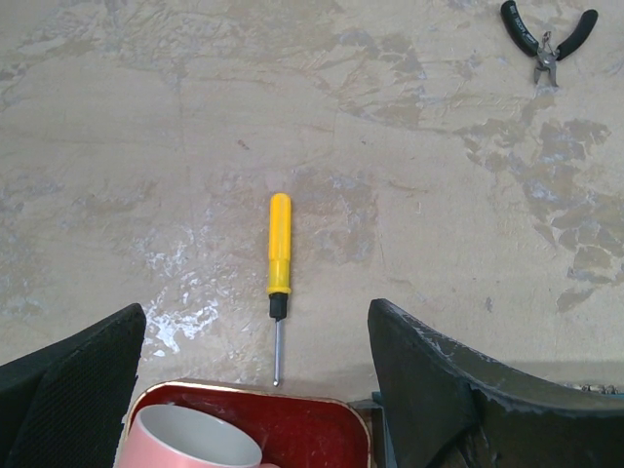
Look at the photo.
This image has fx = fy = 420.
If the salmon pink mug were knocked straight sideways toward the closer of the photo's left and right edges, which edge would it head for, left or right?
left
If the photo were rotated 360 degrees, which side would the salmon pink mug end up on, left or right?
left
